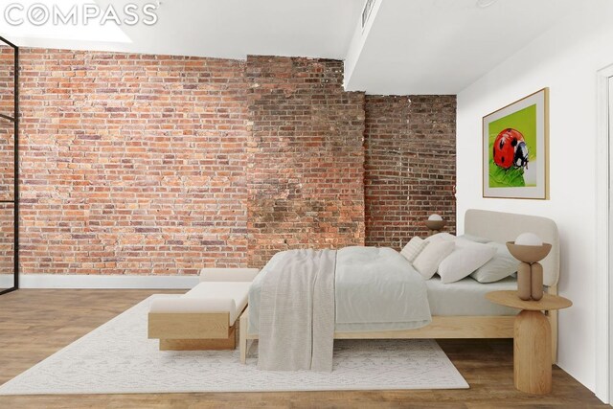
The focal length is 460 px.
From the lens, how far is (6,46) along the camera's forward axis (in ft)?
20.2

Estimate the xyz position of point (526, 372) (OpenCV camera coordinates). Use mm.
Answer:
(1471, 1122, 3074)

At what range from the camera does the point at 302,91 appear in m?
6.07

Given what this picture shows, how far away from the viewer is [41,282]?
6297mm

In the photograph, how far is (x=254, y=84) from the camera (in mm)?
6043

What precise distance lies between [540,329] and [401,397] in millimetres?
1037

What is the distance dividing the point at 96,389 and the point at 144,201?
141 inches

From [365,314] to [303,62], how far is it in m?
3.78

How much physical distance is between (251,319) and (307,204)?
9.14ft

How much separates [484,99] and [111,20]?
435 cm

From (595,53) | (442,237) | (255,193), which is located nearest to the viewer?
(595,53)

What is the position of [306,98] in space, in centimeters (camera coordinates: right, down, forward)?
(1, -141, 607)

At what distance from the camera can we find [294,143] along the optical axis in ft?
19.9

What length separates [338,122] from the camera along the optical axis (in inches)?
240

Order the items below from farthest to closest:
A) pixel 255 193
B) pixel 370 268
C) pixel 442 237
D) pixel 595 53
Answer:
pixel 255 193
pixel 442 237
pixel 370 268
pixel 595 53

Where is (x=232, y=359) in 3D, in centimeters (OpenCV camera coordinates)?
(-58, 122, 361)

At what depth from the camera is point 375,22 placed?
3748mm

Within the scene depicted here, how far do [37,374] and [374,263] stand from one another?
2.72 meters

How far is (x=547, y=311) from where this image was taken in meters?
3.56

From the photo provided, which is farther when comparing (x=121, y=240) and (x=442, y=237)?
(x=121, y=240)

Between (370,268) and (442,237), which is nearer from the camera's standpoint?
(370,268)

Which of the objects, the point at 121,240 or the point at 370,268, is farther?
the point at 121,240

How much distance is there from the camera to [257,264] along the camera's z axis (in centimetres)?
604
